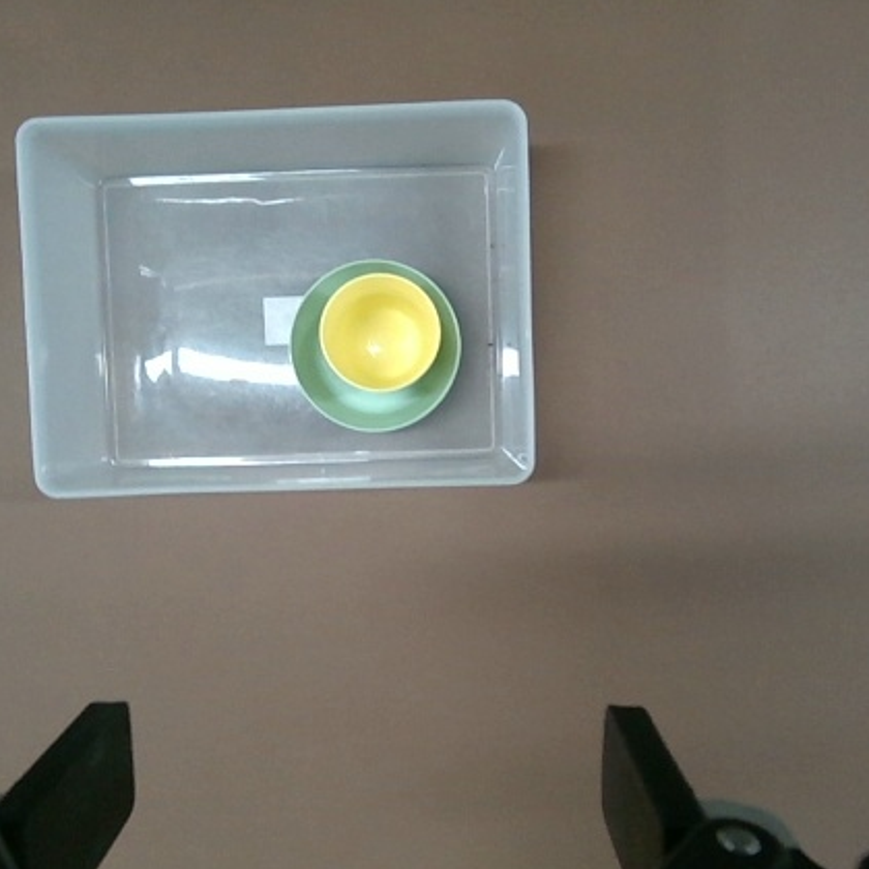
Compute the up-down displacement of the cup near [381, 332] from the gripper's pointing axis in the end effector's frame. Answer in centimeters.
Up: 11.0cm
Along the gripper's pointing direction, how far is the fingertip plane from the cup near [381, 332], in centimeters?
About 40.4cm
